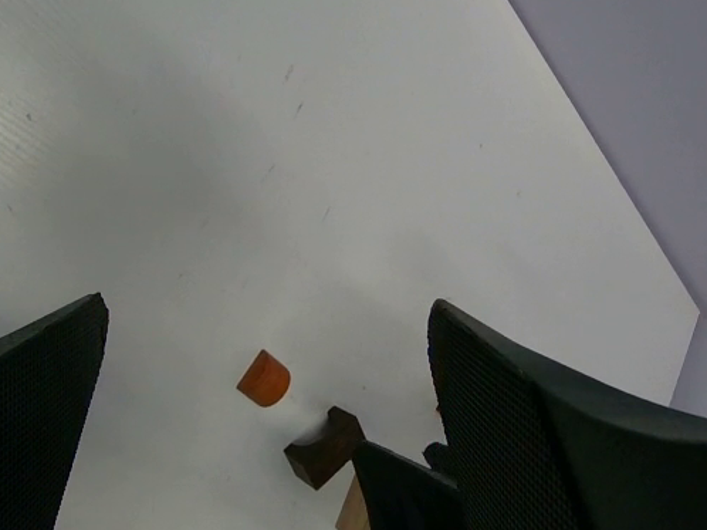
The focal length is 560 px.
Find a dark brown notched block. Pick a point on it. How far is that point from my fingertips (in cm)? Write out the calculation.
Where the fingertips would meet: at (264, 304), depth ≈ 14.9 cm
Dark brown notched block: at (318, 455), depth ≈ 43.6 cm
Ahead = object depth − fingertip depth = 43.6 − 14.9 = 28.7 cm
Right of the fingertips ≈ 3.2 cm
Down from the fingertips ≈ 15.3 cm
Straight-line distance = √(ahead² + right² + down²) = √(28.7² + 3.2² + 15.3²) = 32.7 cm
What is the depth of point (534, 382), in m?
0.088
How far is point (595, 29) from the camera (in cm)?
54.8
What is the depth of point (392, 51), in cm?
49.1
